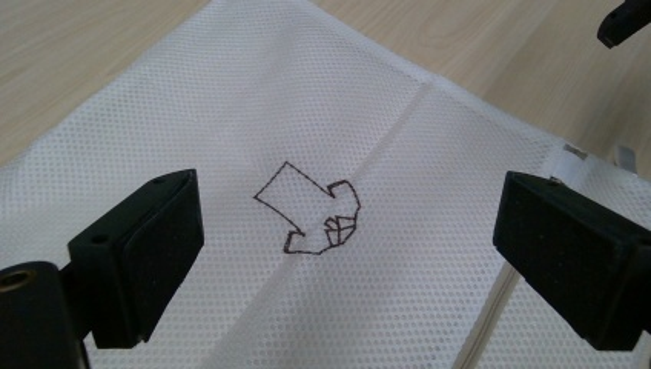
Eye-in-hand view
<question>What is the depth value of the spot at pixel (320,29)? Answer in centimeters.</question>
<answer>28.9 centimeters.</answer>
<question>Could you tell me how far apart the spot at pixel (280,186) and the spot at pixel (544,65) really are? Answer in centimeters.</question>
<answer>25.0 centimeters.</answer>
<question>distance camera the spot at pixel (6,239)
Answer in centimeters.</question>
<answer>20.4 centimeters.</answer>
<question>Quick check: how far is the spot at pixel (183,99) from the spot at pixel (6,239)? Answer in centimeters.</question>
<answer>14.1 centimeters.</answer>
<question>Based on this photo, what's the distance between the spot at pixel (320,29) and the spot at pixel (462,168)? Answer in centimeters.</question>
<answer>16.9 centimeters.</answer>
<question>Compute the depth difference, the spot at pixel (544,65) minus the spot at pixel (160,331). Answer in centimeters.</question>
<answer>9.9 centimeters.</answer>
